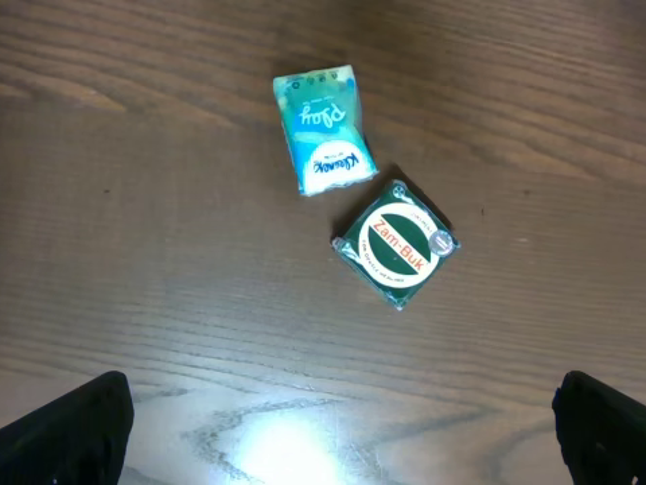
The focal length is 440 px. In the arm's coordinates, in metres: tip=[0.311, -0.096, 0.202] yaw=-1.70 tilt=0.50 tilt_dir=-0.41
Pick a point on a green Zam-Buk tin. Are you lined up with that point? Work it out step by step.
Green Zam-Buk tin: at (399, 243)
Where the gripper would land: (295, 297)
Gap right in the picture ≈ 0.067 m
Gap up in the picture ≈ 0.039 m
Picture right, in the arm's axes = (cos(yaw), sin(yaw)) = (cos(-1.70), sin(-1.70)) = (-0.129, -0.992)
Picture up, in the arm's axes = (-sin(yaw), cos(yaw)) = (0.992, -0.129)
Move = gap right · picture right + gap up · picture up = 0.067 · (-0.129, -0.992) + 0.039 · (0.992, -0.129) = (0.030, -0.071) m
Goal = tip + move = (0.311, -0.096) + (0.030, -0.071) = (0.341, -0.167) m
Length of the move = √(0.030² + (-0.071)²) = 0.077 m
Lined up (within 0.02 m)? 0.077 ≥ 0.02, so no
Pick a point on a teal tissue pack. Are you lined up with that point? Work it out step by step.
Teal tissue pack: at (318, 93)
Where the gripper would land: (295, 297)
Gap right in the picture ≈ 0.011 m
Gap up in the picture ≈ 0.132 m
Picture right, in the arm's axes = (cos(yaw), sin(yaw)) = (cos(-1.70), sin(-1.70)) = (-0.129, -0.992)
Picture up, in the arm's axes = (-sin(yaw), cos(yaw)) = (0.992, -0.129)
Move = gap right · picture right + gap up · picture up = 0.011 · (-0.129, -0.992) + 0.132 · (0.992, -0.129) = (0.130, -0.028) m
Goal = tip + move = (0.311, -0.096) + (0.130, -0.028) = (0.441, -0.124) m
Length of the move = √(0.130² + (-0.028)²) = 0.133 m
Lined up (within 0.02 m)? 0.133 ≥ 0.02, so no
